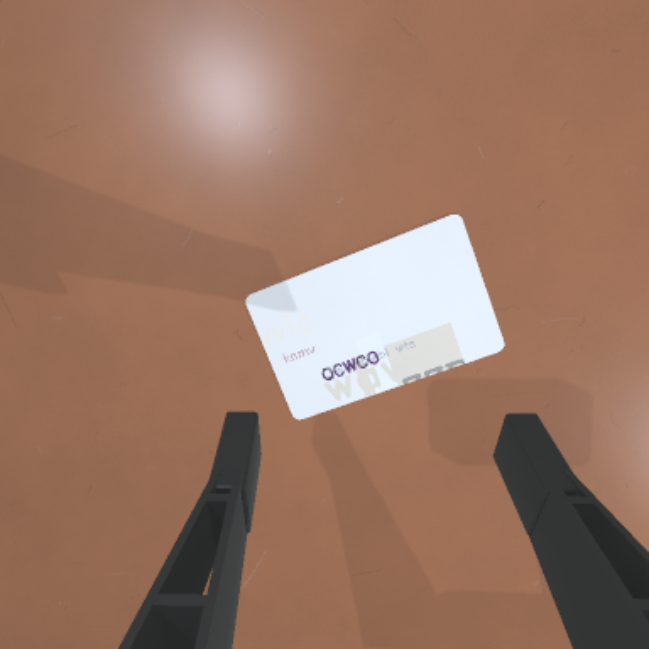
- What's the approach distance from the fingertips to the card at (377,318), in centimetres? Return JSON.
- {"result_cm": 5.8}
- sideways and vertical correction to aim the gripper at the spot at (382,127), in centimetres? Return JSON. Positive means right and up.
- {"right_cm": 0.6, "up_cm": 6.5}
- Would the gripper have to move left or right to meet the spot at (271,159)? Return JSON.
- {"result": "left"}
- From the wrist cam's point of view, where is the spot at (389,171) relative to the gripper's aim, horizontally and vertically, in centimetres? Return JSON. Positive means right and up.
- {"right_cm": 0.9, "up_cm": 5.1}
- In the wrist cam, what up/down offset separates the end effector's pointing axis from the spot at (271,159), in centimetres? Return JSON. Positive means up.
- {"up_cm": 5.4}
